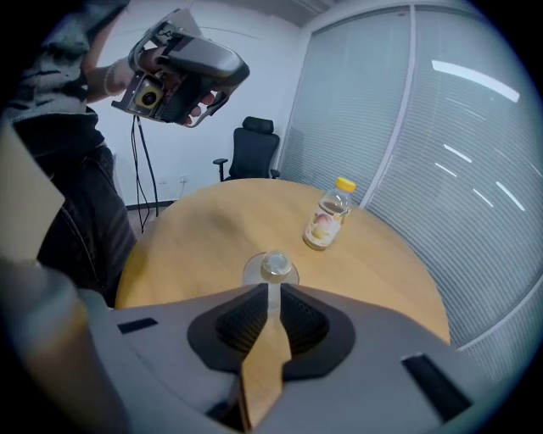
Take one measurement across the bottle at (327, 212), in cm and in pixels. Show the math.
Actual size ≈ 6.2 cm
Opposite edges: (318, 207), (344, 221)
Size in the image = √((344 − 318)² + (221 − 207)²) = 30 px
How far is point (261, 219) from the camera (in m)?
0.356
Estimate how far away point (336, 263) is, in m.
0.279
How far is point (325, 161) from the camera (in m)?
0.939
